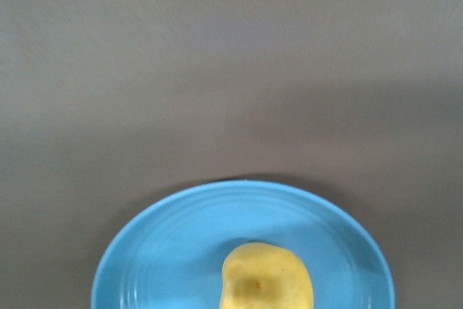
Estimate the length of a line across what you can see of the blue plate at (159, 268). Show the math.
True span ≈ 19.1 cm
Opposite edges: (92, 293), (393, 293)
Apparent span = 393 - 92 = 301 px
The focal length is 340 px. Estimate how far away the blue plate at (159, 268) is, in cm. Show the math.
Depth = focal length * true span / apparent span = 340 * 19.1 / 301 = 21.6 cm
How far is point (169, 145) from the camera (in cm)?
20.5
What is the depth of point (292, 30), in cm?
18.6
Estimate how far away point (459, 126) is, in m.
0.21
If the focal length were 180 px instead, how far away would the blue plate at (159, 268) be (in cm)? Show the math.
Depth = focal length * true span / apparent span = 180 * 19.1 / 301 = 11.4 cm
